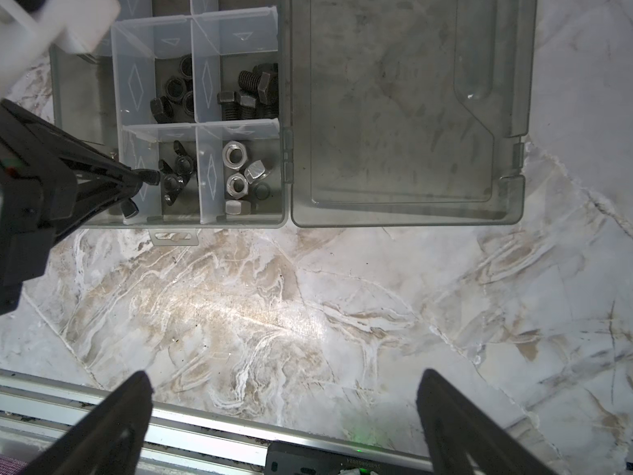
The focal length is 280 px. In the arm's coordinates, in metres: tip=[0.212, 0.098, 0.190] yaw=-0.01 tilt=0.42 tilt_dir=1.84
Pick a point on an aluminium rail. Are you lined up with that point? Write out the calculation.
Aluminium rail: at (197, 418)
Spot straight below the gripper: (305, 271)
Error right in the picture: about -0.117 m
Error up in the picture: about -0.154 m
Picture right, in the arm's axes = (cos(yaw), sin(yaw)) = (cos(-0.01), sin(-0.01)) = (1.000, -0.010)
Picture up, in the arm's axes = (-sin(yaw), cos(yaw)) = (0.010, 1.000)
Move = error right * picture right + error up * picture up = -0.117 * (1.000, -0.010) + (-0.154) * (0.010, 1.000) = (-0.119, -0.153) m
Goal = tip + move = (0.212, 0.098) + (-0.119, -0.153) = (0.093, -0.055) m
Length of the move = sqrt((-0.119)^2 + (-0.153)^2) = 0.194 m
Lined up (within 0.02 m)? 0.194 >= 0.02, so no
